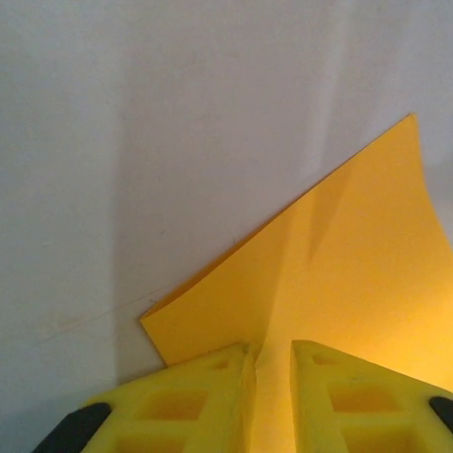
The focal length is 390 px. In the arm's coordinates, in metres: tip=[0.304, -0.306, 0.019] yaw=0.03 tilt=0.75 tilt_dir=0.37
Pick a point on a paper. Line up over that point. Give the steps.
Paper: pixel (360, 256)
Where the gripper would land: (261, 355)
Error right in the picture ≈ 0.038 m
Error up in the picture ≈ 0.018 m
Picture right, in the arm's axes = (cos(yaw), sin(yaw)) = (cos(0.03), sin(0.03)) = (1.000, 0.030)
Picture up, in the arm's axes = (-sin(yaw), cos(yaw)) = (-0.030, 1.000)
Move = error right · picture right + error up · picture up = 0.038 · (1.000, 0.030) + 0.018 · (-0.030, 1.000) = (0.037, 0.019) m
New position = tip + move = (0.304, -0.306) + (0.037, 0.019) = (0.341, -0.287) m
Distance to move = √(0.037² + 0.019²) = 0.042 m
Already lined up (within 0.02 m)? 0.042 ≥ 0.02, so no
